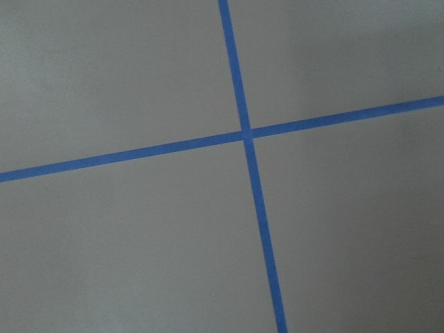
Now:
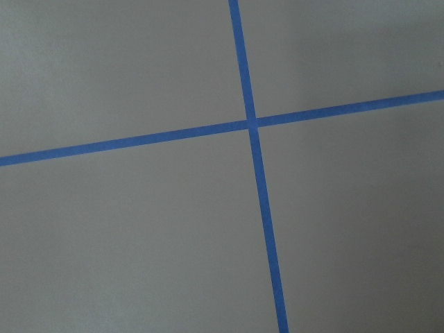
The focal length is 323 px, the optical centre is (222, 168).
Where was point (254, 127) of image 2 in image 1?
[249, 138]
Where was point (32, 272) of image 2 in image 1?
[29, 288]
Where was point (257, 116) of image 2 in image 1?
[252, 126]
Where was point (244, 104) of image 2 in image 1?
[239, 115]
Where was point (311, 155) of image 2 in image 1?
[308, 166]
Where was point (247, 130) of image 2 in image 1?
[242, 141]
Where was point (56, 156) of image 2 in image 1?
[51, 172]
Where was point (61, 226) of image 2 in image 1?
[57, 242]
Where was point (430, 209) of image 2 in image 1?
[433, 219]
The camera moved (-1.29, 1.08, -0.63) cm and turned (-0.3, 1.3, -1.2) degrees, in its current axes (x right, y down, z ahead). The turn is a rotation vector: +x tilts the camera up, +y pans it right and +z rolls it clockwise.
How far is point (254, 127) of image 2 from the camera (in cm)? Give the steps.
In image 1: (249, 138)
Lens distortion: small
With the camera's turn undone = (249, 138) rotated by (0.3, -1.3, 1.2) degrees = (242, 137)
Disparity in x = 242 - 254 = -12 px
Pixels from centre = 242 - 222 = 20 px
Depth = (focal length * move right - pixels from centre * move ahead) / disparity = (323 * (-1.29) - 20 * (-0.63)) / (-12) = (-416.67 - (-12.6)) / (-12) = -404.07 / (-12) = 33.7 cm
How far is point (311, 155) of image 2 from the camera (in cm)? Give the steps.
In image 1: (308, 166)
Lens distortion: small
With the camera's turn undone = (308, 166) rotated by (0.3, -1.3, 1.2) degrees = (300, 166)
Disparity in x = 300 - 311 = -11 px
Pixels from centre = 300 - 222 = 78 px
Depth = (focal length * move right - pixels from centre * move ahead) / disparity = (323 * (-1.29) - 78 * (-0.63)) / (-11) = (-416.67 - (-49.14)) / (-11) = -367.53 / (-11) = 33.4 cm
